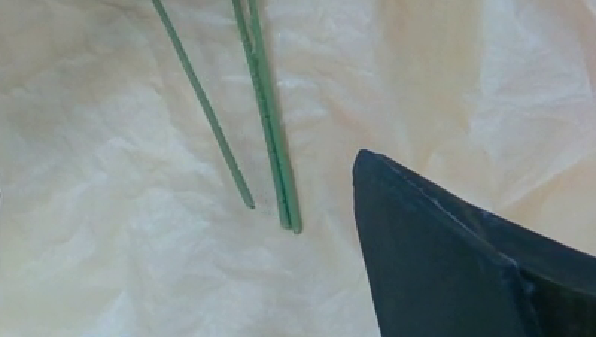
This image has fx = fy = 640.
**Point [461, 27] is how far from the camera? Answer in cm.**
33.2 cm

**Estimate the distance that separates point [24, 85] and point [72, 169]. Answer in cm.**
7.7 cm

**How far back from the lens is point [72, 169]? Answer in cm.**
38.6 cm

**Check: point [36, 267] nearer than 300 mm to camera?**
no

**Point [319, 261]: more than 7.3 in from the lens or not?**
yes

